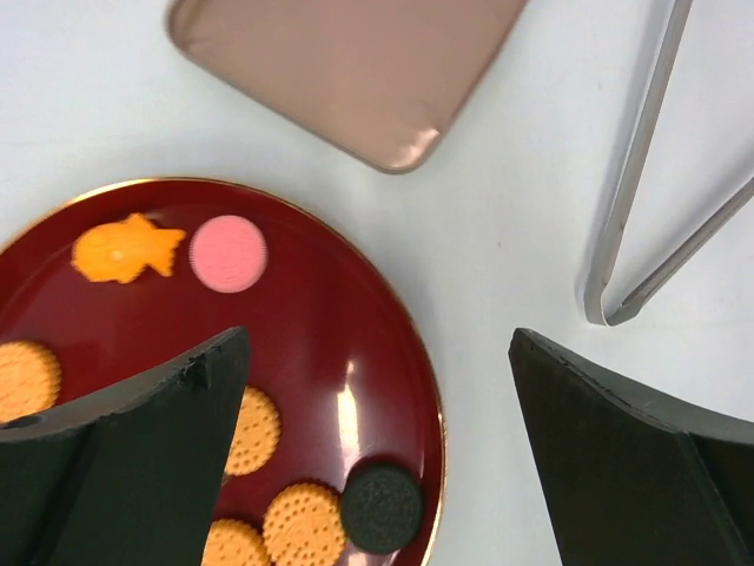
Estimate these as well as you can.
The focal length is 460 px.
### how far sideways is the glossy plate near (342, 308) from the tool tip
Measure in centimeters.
About 2.2 centimeters left.

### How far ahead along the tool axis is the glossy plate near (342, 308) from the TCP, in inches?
3.1 inches from the fingertips.

